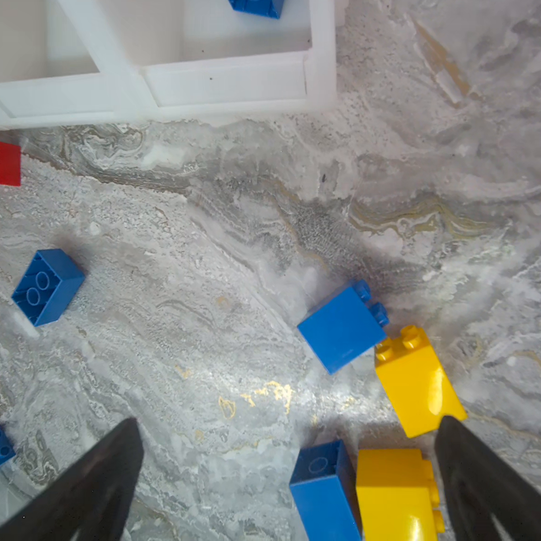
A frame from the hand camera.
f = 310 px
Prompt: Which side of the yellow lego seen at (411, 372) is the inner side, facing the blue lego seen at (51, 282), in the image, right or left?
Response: left

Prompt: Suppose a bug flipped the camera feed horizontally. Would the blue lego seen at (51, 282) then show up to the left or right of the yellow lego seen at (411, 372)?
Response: right

